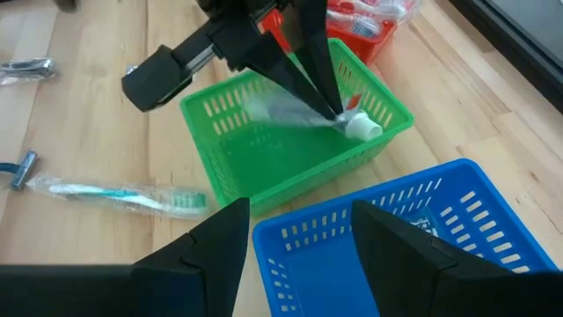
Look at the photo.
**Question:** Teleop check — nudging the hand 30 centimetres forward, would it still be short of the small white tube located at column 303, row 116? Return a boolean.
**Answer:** false

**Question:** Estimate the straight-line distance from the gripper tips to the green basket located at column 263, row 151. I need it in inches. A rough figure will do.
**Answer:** 6 inches

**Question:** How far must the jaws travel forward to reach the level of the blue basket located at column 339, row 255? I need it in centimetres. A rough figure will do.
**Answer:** 8 centimetres

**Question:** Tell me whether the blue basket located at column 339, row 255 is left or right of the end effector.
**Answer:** right

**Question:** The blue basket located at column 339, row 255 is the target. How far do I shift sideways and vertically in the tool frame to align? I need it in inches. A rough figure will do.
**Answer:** 1 inch to the right, 3 inches down

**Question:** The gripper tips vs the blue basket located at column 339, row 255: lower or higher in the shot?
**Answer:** higher

